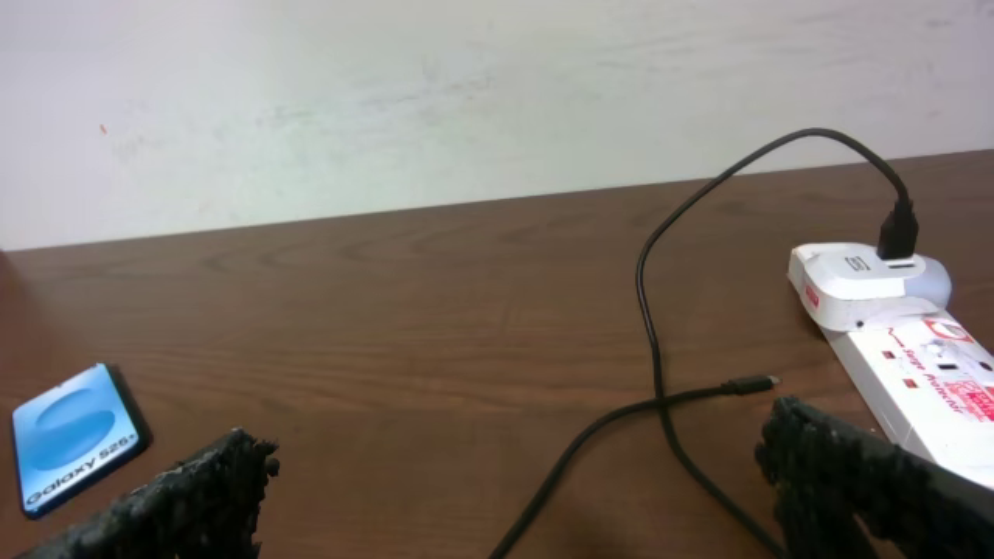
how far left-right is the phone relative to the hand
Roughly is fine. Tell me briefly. Maybe 314mm left.
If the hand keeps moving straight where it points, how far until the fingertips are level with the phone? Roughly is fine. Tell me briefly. It's 223mm.
